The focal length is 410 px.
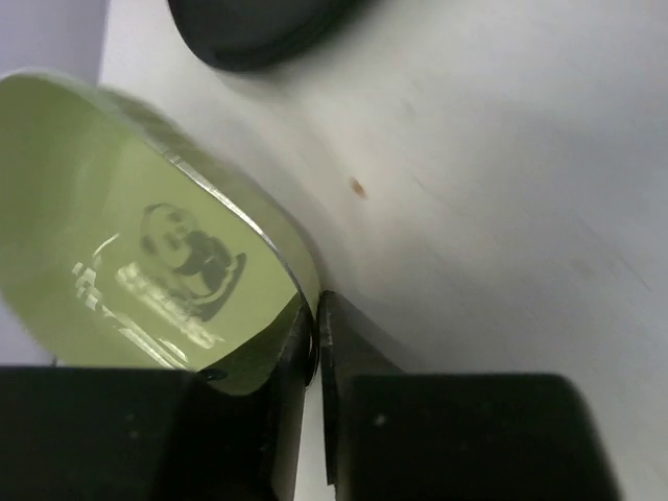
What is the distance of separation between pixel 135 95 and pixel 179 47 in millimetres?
59

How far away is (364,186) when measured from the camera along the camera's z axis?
0.133 metres

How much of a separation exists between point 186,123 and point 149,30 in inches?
2.68

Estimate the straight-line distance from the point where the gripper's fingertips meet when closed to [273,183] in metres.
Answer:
0.051

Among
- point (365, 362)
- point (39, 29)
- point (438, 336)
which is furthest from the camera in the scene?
point (39, 29)

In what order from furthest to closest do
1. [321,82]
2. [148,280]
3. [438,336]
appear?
[148,280]
[321,82]
[438,336]

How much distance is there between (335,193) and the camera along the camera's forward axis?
0.142 metres

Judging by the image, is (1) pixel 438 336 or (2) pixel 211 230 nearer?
(1) pixel 438 336

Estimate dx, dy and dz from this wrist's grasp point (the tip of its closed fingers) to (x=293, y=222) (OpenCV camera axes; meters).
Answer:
(-0.009, -0.030, 0.008)

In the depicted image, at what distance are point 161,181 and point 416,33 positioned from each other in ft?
0.381

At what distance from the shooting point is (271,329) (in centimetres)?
10.6

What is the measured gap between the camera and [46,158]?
0.175 m

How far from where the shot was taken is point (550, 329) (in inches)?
3.86

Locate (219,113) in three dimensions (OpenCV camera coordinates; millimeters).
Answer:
(-52, -66, 186)

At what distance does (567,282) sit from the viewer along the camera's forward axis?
9.5 centimetres

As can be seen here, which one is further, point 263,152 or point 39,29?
point 39,29

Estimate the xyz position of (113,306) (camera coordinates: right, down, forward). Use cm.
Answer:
(-10.6, 2.4, 19.5)

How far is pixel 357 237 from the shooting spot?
137mm

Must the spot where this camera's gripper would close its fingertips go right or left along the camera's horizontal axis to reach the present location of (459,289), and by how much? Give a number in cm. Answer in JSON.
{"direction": "right", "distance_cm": 4.1}

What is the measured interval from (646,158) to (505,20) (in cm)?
4.6

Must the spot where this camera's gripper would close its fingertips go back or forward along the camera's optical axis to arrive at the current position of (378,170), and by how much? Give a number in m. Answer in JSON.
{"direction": "back", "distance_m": 0.021}

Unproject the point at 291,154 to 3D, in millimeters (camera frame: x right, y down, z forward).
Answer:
(-16, -39, 156)

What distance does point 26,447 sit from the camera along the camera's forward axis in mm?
30

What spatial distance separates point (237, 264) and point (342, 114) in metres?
0.069

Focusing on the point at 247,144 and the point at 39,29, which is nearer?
the point at 247,144

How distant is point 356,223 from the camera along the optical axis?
0.137 meters

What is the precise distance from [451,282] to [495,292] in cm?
1.3
